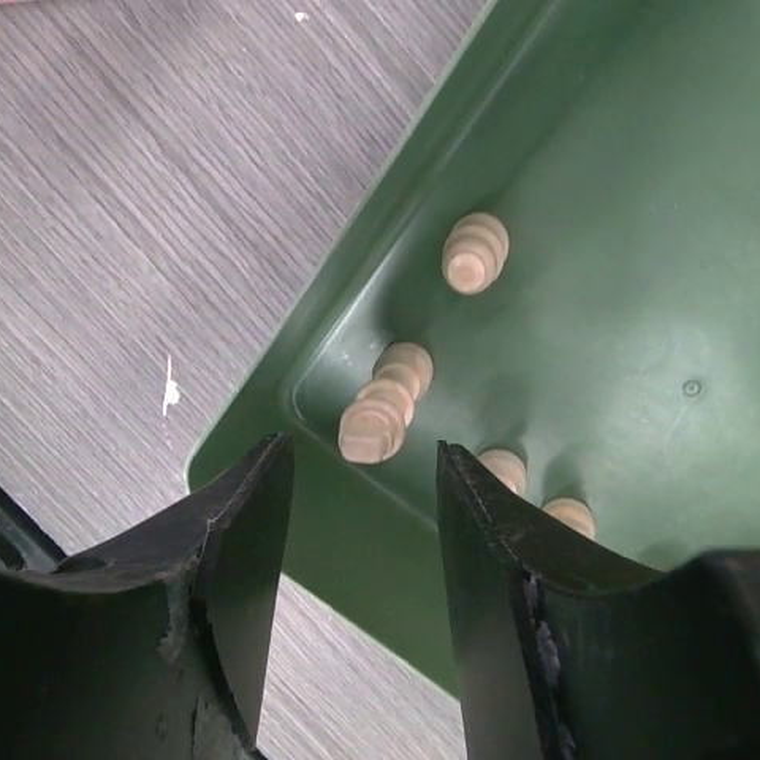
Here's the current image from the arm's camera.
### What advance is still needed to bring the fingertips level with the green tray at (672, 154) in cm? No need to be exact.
around 6 cm

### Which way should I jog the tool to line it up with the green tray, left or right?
right

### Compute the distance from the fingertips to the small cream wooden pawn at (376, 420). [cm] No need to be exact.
around 1 cm

